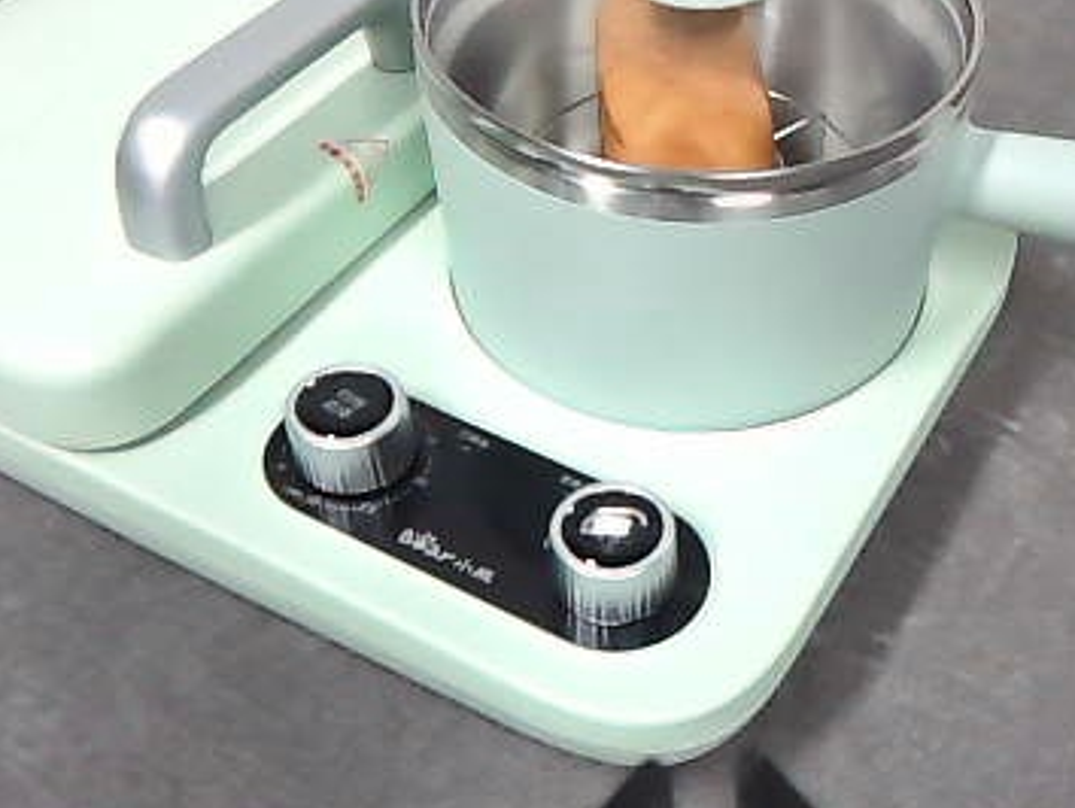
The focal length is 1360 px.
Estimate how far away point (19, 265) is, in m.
0.387
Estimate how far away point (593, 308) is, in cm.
36.9
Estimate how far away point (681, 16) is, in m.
0.365
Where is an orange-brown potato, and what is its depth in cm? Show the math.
Position in the image: (684, 98)
Edges: (599, 78), (763, 78)
Size in the image = 763 - 599 = 164 px
Real size ≈ 4.6 cm
Depth = focal length * real size / size in the image = 1360 * 4.6 / 164 = 38.1 cm
